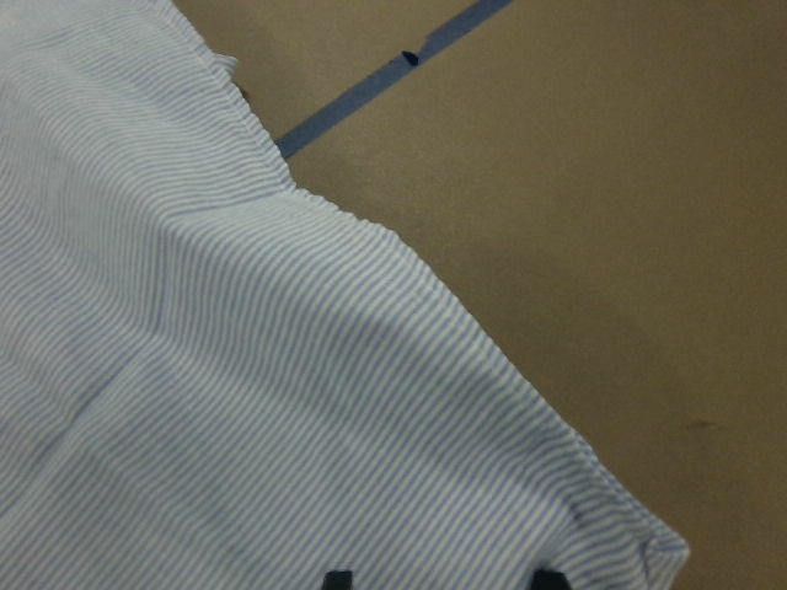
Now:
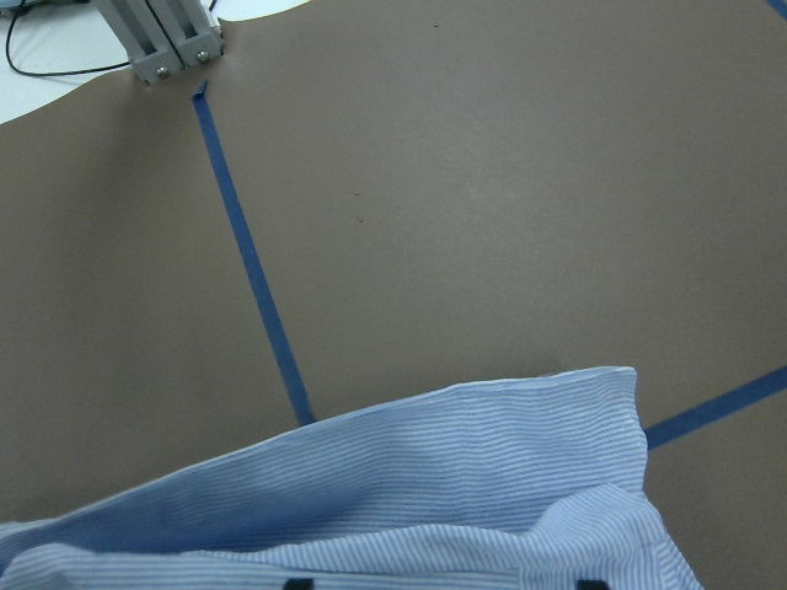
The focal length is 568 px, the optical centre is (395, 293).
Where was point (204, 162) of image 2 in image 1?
out of view
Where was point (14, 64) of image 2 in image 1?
out of view
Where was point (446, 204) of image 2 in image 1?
out of view
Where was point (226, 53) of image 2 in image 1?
out of view
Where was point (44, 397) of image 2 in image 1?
out of view
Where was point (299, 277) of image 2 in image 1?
out of view
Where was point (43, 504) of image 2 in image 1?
out of view
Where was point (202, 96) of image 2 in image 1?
out of view
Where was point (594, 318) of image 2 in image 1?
out of view
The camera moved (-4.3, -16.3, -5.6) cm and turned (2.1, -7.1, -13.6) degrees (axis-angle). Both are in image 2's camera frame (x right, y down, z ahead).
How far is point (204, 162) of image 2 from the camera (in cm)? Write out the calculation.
Same point in image 1: out of view, so can't triangulate
Depth by eye: about 40.0 cm
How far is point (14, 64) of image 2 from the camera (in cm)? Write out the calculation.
Same point in image 1: out of view, so can't triangulate
Depth by eye: about 63.8 cm
